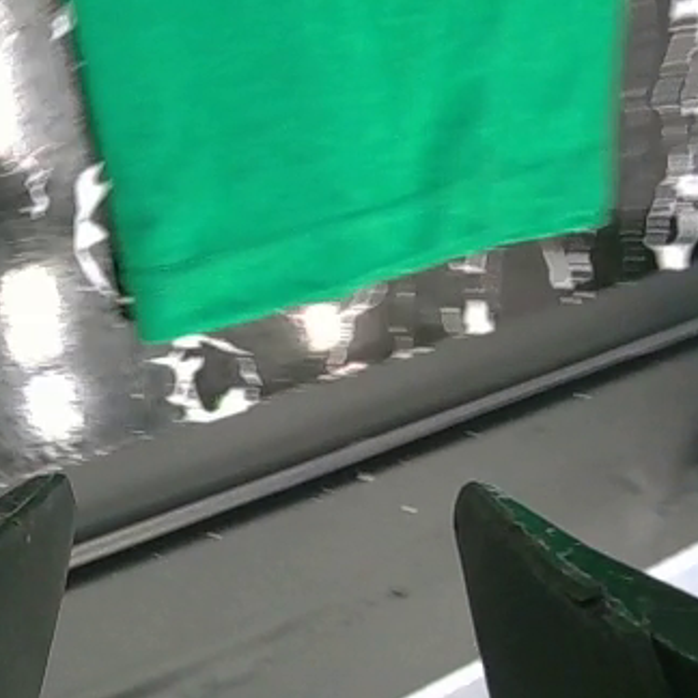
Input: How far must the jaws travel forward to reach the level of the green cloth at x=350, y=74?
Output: Roughly 5.7 in.
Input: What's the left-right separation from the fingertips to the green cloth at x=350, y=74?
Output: Looks like 0.9 in right.
